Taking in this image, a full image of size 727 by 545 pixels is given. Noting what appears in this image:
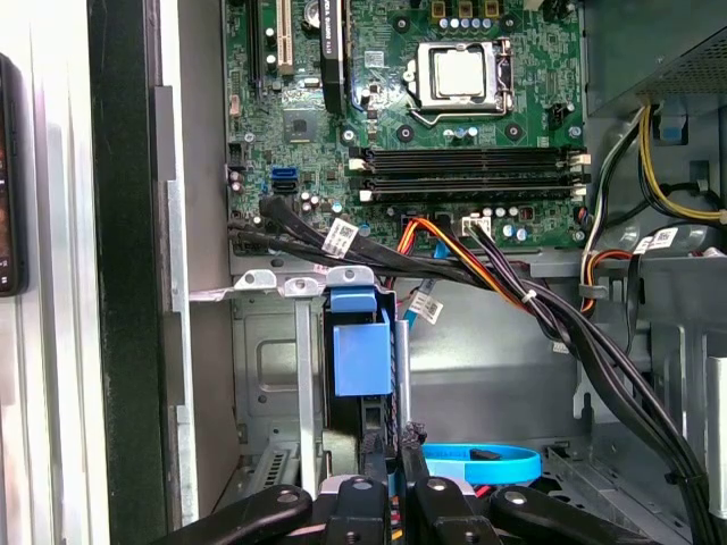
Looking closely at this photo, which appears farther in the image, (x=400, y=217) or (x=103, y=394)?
(x=400, y=217)

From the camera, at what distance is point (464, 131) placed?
0.990 ft

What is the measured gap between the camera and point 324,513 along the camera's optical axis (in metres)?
0.105

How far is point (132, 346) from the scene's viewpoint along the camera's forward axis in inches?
5.66

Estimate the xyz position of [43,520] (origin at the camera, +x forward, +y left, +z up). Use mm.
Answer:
(317, 228, -173)

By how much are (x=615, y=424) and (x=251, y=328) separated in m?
0.254

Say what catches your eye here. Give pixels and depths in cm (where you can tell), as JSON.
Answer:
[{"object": "disk", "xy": [361, 358], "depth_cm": 16.4}, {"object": "blue cable", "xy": [483, 463]}]

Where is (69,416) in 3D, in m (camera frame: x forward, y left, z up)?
(0.317, 0.210, -0.099)

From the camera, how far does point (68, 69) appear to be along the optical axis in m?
0.312

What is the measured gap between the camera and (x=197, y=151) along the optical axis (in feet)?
0.767

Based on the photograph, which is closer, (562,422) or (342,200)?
(342,200)

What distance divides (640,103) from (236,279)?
29.6 cm

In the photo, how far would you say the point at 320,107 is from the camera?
30.1 centimetres

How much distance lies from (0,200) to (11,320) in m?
0.084

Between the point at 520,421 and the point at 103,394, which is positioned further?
the point at 520,421

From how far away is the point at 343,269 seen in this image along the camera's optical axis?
0.163 meters

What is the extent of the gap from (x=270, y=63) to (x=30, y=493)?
0.343 metres

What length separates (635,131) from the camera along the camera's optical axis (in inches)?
11.83
